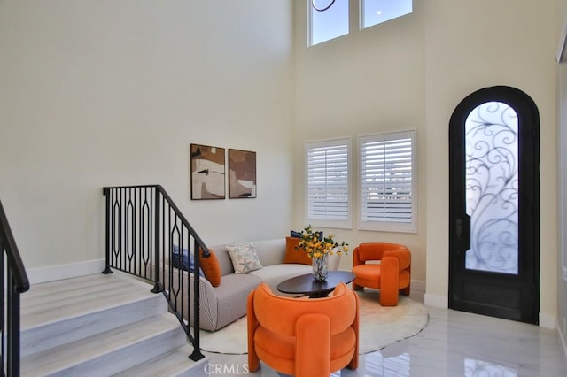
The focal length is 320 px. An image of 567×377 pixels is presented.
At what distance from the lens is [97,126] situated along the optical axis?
367cm

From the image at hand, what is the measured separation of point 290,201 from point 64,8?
450 cm

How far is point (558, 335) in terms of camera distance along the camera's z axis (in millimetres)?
3389

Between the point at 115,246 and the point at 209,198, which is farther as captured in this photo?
the point at 209,198

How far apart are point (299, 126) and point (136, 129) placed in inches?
132

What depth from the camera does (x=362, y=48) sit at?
5.80 metres

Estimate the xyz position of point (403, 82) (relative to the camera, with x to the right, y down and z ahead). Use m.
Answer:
(1.98, -1.75, 5.36)

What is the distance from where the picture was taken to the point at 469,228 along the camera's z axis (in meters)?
4.21

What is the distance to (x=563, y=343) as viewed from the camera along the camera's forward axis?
10.2 feet

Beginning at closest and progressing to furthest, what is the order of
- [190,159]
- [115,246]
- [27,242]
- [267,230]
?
[27,242], [115,246], [190,159], [267,230]

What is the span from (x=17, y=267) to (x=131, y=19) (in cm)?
346

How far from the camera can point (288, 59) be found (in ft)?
21.2

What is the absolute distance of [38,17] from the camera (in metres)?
3.26

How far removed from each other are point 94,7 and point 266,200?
12.1ft

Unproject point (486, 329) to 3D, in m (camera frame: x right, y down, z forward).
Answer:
(2.32, 1.61, 3.70)

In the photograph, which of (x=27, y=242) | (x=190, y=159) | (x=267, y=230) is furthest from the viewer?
(x=267, y=230)

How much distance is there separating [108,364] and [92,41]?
3.33m

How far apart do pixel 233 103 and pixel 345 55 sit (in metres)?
2.33

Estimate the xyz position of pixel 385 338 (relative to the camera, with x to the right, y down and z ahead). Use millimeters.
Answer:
(1088, 1597, 3449)

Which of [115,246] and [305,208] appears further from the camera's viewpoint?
[305,208]

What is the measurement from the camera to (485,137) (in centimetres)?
416

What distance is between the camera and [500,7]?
404 cm

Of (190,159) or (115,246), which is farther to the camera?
(190,159)
